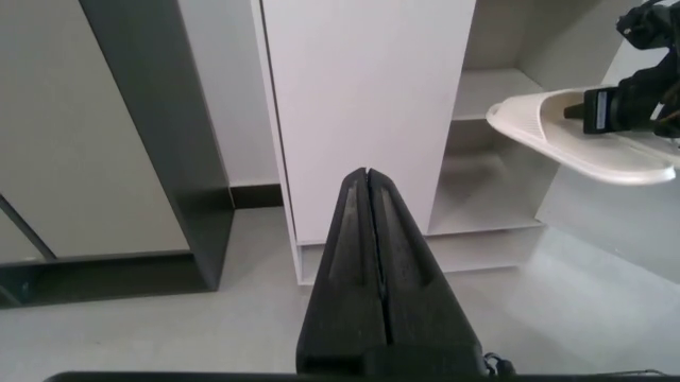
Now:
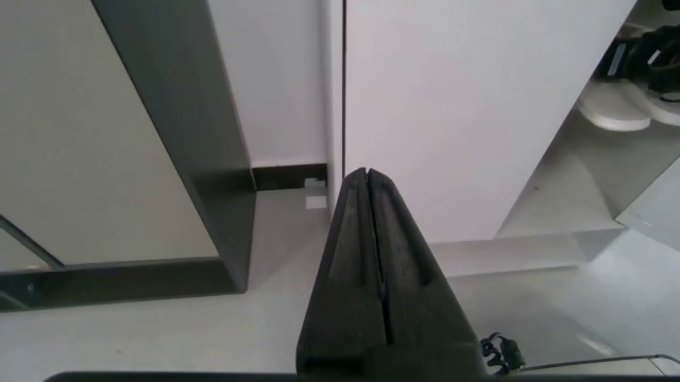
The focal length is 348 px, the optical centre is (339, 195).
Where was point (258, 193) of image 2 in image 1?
[236, 211]
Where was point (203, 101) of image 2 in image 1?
[182, 120]
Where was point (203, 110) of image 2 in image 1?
[181, 127]
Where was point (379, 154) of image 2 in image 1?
[312, 152]
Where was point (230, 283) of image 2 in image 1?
[202, 283]
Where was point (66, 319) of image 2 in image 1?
[54, 316]
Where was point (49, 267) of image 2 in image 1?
[44, 260]
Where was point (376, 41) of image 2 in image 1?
[293, 61]
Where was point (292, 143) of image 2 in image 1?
[265, 165]
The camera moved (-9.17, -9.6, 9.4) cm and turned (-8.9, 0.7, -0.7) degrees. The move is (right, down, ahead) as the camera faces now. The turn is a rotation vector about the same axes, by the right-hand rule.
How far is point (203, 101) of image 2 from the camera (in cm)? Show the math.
In image 1: (182, 120)
Lens distortion: small
Without the rotation = (182, 120) rotated by (8.9, -0.7, 0.7) degrees = (170, 58)
Disparity in y = 58 - 101 = -43 px
Pixels from centre = 58 - 195 = -137 px
Depth = (focal length * move down - pixels from centre * move ahead) / disparity = (348 * (-9.6) - (-137) * 9.4) / (-43) = (-3340.8 - (-1287.8)) / (-43) = -2053 / (-43) = 47.7 cm
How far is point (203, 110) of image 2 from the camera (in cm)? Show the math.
In image 1: (181, 127)
Lens distortion: small
Without the rotation = (181, 127) rotated by (8.9, -0.7, 0.7) degrees = (170, 66)
Disparity in y = 66 - 110 = -44 px
Pixels from centre = 66 - 195 = -129 px
Depth = (focal length * move down - pixels from centre * move ahead) / disparity = (348 * (-9.6) - (-129) * 9.4) / (-44) = (-3340.8 - (-1212.6)) / (-44) = -2128.2 / (-44) = 48.4 cm
